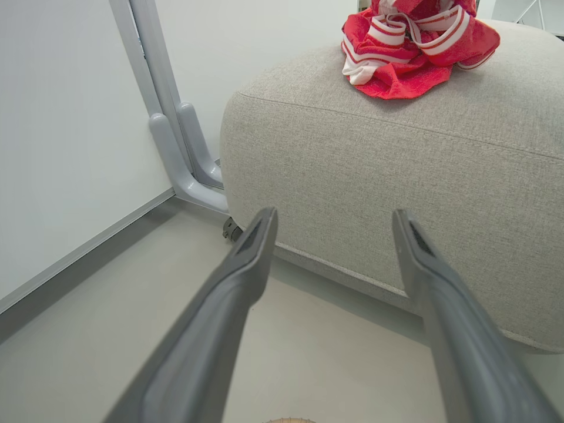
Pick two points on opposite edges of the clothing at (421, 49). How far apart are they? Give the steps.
Physical size ~ 17.2 cm
Edges: (342, 49), (495, 49)
Apparent size = 495 - 342 = 153 px
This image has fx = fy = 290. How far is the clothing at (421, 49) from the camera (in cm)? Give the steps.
Depth = focal length * physical size / apparent size = 290 * 17.2 / 153 = 32.6 cm
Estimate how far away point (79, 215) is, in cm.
46.8
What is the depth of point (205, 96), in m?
0.644
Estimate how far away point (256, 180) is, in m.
0.390
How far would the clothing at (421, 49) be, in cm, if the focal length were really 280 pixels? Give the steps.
Depth = focal length * physical size / apparent size = 280 * 17.2 / 153 = 31.5 cm
